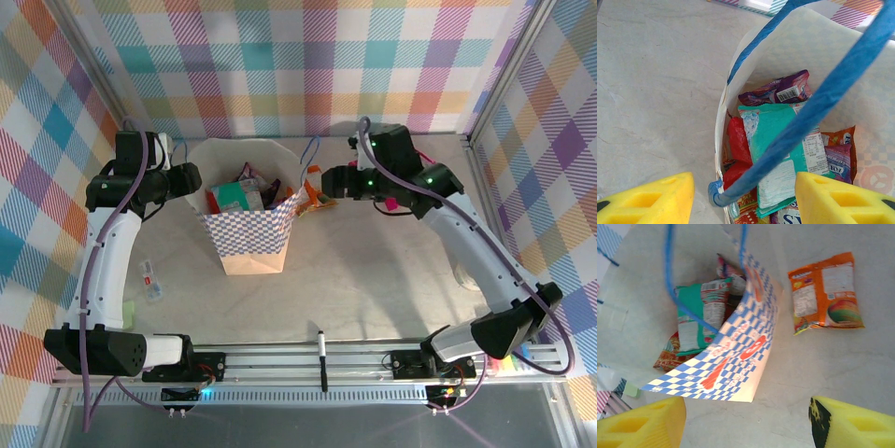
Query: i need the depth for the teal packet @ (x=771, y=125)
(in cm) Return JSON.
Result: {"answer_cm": 24.6}
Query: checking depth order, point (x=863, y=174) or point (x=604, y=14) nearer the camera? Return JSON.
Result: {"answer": "point (x=863, y=174)"}
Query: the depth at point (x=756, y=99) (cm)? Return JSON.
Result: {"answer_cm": 32.4}
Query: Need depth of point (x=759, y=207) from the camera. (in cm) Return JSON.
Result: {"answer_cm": 24.8}
